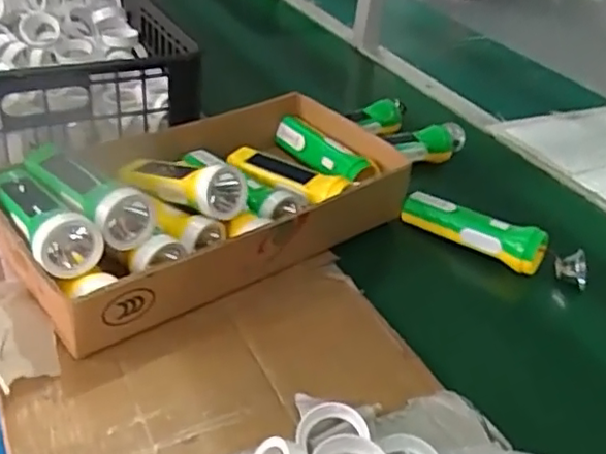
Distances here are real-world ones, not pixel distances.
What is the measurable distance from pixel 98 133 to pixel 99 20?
0.325 m

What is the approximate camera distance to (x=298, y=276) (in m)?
0.648

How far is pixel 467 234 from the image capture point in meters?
0.727

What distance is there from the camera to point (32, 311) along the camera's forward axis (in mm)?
568

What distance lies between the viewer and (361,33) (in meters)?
1.254

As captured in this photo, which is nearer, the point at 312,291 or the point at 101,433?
the point at 101,433

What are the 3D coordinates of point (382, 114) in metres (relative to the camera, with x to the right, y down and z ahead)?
(0.117, -0.167, 0.946)

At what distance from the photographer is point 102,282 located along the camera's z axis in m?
0.523

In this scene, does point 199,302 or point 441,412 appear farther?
point 199,302

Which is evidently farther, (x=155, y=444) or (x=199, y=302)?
(x=199, y=302)

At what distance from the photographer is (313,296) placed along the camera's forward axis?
2.041 ft

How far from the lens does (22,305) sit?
57.4cm

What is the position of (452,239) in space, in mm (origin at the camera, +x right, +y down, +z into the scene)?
(172, 15, 736)

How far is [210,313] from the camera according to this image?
0.603m

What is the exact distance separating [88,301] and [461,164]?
2.307 feet

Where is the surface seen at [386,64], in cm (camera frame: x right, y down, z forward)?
(16.1, -31.4, 123.7)

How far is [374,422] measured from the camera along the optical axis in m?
0.506

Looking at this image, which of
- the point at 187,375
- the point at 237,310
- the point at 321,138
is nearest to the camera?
the point at 187,375

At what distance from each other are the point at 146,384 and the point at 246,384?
82 mm

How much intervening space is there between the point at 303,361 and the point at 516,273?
0.983 ft

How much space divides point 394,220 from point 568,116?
1.658 feet

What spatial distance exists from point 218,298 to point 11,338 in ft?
0.599

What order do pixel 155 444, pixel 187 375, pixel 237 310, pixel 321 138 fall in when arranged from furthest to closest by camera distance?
pixel 321 138 → pixel 237 310 → pixel 187 375 → pixel 155 444
